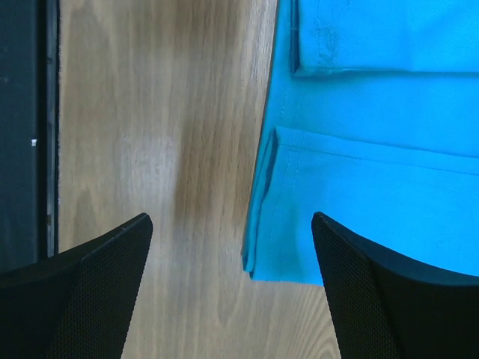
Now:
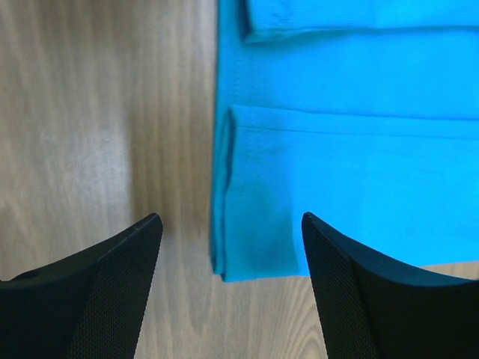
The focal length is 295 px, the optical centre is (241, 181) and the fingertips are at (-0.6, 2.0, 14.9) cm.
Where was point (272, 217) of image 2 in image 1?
[302, 227]
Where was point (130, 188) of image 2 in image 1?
[182, 187]
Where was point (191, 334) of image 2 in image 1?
[217, 325]
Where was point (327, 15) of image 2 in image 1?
[366, 57]
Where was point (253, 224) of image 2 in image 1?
[284, 231]
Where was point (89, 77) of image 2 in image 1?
[164, 93]
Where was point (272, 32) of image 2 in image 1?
[317, 69]
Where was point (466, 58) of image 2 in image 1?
out of view
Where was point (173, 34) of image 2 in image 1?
[235, 64]
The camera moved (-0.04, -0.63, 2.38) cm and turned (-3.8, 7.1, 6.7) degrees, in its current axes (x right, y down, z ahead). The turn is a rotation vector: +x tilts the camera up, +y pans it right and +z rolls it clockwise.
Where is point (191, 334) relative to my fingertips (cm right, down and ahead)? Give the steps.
In image 1: (217, 325)
Lens distortion: small
With the camera's turn undone = (217, 325) rotated by (3.8, -7.1, -6.7) degrees = (197, 307)
Shift in y = 307 - 334 = -27 px
Pixels from centre = 307 - 181 = 126 px
Depth = (focal length × move down - pixels from centre × move ahead) / shift = (295 × (-0.63) - 126 × 2.38) / (-27) = (-185.85 - 299.88) / (-27) = -485.73 / (-27) = 18.0 cm
Right of the camera ≈ -3.1 cm
Down from the camera ≈ 9.5 cm
From the fingertips = (right, down, depth) - fingertips = (-3.1, 9.5, 18.0) - (-0.6, 2.0, 14.9) = (-2.5, 7.5, 3.1) cm
Between the fingers? no
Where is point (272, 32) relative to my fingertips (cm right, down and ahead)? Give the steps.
In image 1: (317, 69)
Lens distortion: small
With the camera's turn undone = (317, 69) rotated by (3.8, -7.1, -6.7) degrees = (266, 43)
Shift in y = 43 - 32 = 11 px
Pixels from centre = 43 - 181 = -138 px
Depth = (focal length × move down - pixels from centre × move ahead) / shift = (295 × (-0.63) - (-138) × 2.38) / 11 = (-185.85 - (-328.44)) / 11 = 142.59 / 11 = 13.0 cm
Right of the camera = (x - centre x) × depth / focal length = (272 - 241) × 13.0 / 295 = 1.4 cm
Down from the camera = (y - centre y) × depth / focal length = (32 - 181) × 13.0 / 295 = -6.6 cm
From the fingertips = (right, down, depth) - fingertips = (1.4, -6.6, 13.0) - (-0.6, 2.0, 14.9) = (2.0, -8.6, -1.9) cm
Between the fingers? no
